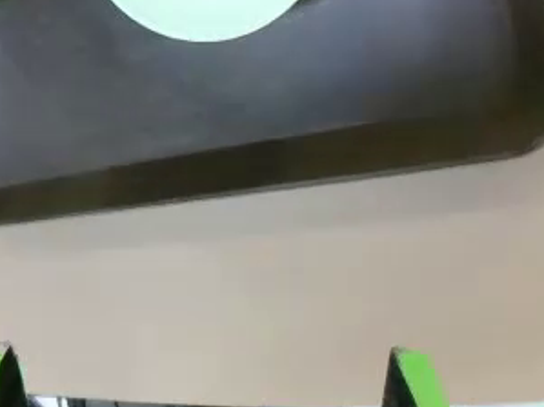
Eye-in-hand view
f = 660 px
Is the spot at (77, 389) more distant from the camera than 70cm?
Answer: no
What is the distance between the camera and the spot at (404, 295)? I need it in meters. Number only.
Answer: 0.361
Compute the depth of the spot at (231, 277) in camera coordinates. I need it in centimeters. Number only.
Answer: 39.0
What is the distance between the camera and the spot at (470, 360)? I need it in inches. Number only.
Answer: 14.4
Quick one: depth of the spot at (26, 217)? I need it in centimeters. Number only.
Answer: 38.7
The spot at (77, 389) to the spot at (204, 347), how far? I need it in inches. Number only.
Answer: 5.1
